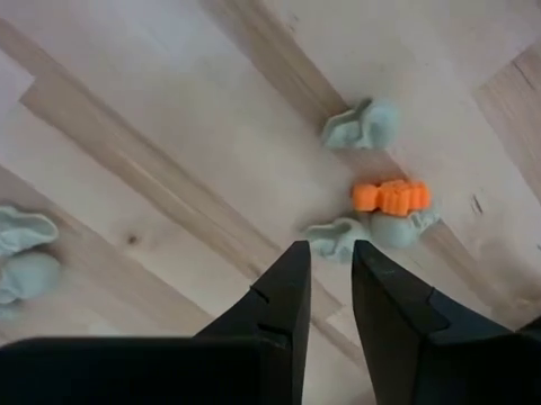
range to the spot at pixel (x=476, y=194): 177 millimeters.
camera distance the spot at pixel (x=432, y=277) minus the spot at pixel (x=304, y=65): 45 millimeters.
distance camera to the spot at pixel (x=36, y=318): 214 millimeters.
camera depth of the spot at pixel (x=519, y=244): 188 millimeters.
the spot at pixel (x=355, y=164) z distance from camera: 172 millimeters.
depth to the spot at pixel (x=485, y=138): 165 millimeters.
